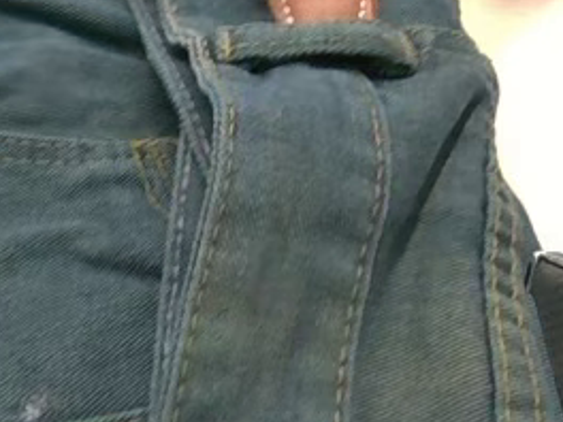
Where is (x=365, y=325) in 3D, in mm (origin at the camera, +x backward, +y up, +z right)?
(-180, -24, 18)

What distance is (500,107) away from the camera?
27.7 centimetres

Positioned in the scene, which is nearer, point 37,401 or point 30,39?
point 37,401

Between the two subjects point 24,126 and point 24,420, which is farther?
point 24,126

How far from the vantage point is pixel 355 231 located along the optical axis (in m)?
0.18

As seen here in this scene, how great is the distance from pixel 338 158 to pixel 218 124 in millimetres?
27

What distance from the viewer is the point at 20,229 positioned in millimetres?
179

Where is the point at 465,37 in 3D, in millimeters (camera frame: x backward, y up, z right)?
(-232, 46, 49)

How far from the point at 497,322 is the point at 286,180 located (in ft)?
0.18

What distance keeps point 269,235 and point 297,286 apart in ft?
0.04

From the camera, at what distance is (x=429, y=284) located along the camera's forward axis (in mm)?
190

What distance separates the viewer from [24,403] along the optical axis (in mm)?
154

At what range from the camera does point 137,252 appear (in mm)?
176

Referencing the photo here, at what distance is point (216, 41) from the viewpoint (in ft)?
0.66

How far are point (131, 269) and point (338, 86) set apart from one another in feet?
0.21

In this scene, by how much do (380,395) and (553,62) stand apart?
0.17 meters

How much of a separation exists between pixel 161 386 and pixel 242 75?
0.249ft

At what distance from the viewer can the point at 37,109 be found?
0.653 ft

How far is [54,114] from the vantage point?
0.655 feet

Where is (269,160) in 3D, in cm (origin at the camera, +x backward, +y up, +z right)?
(-17.7, 1.0, -0.3)
